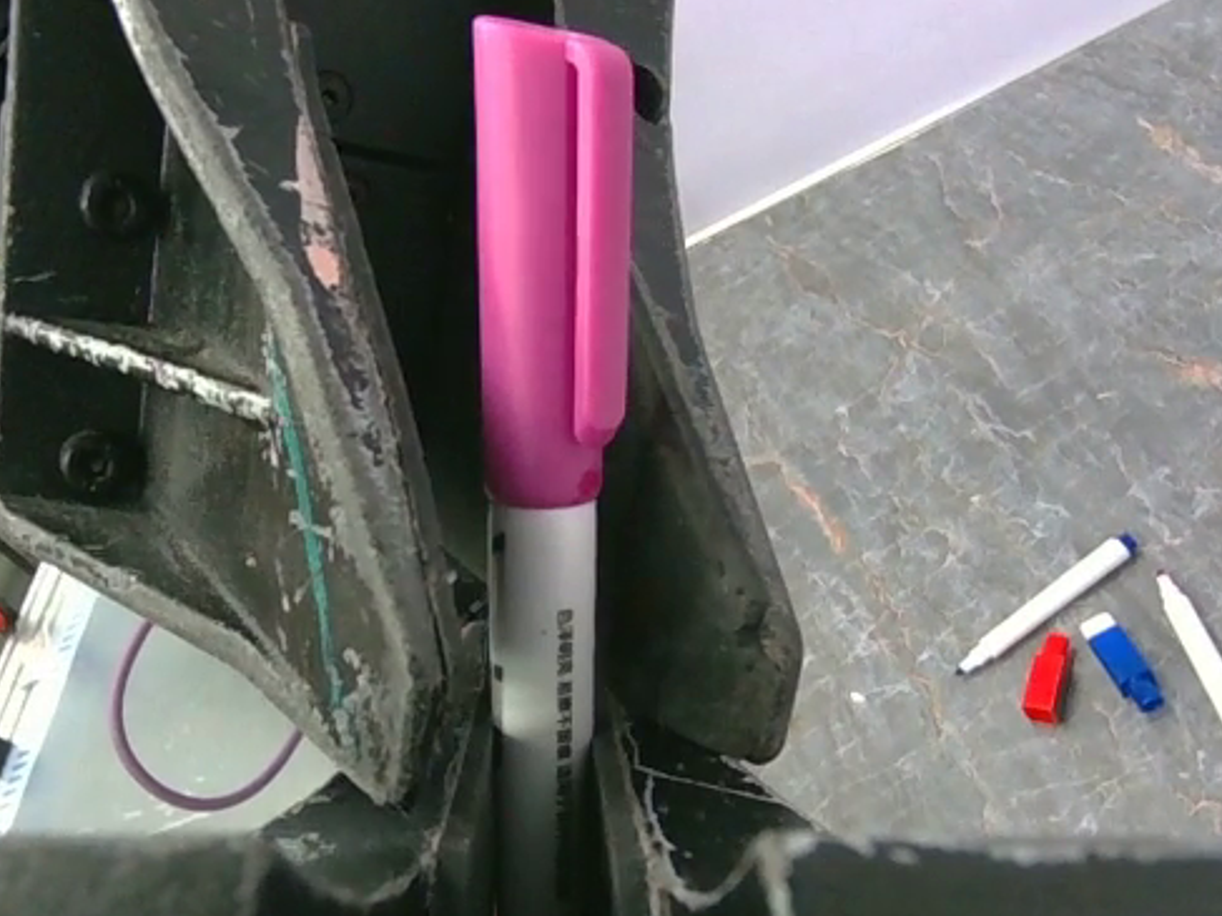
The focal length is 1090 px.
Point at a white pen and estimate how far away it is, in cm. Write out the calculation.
Location: (1122, 548)
Edges: (956, 672), (1132, 539)
Span in the image = √((1132 - 956)² + (672 - 539)²) = 221 px
True span ≈ 8.5 cm
Distance = focal length × true span / span in the image = 1090 × 8.5 / 221 = 41.9 cm
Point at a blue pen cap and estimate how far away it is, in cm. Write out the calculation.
Location: (1107, 636)
Edges: (1093, 619), (1156, 709)
Span in the image = √((1156 - 1093)² + (709 - 619)²) = 110 px
True span ≈ 4.0 cm
Distance = focal length × true span / span in the image = 1090 × 4.0 / 110 = 39.6 cm
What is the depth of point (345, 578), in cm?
8.5
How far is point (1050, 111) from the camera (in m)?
0.608
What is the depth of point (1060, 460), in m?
0.472
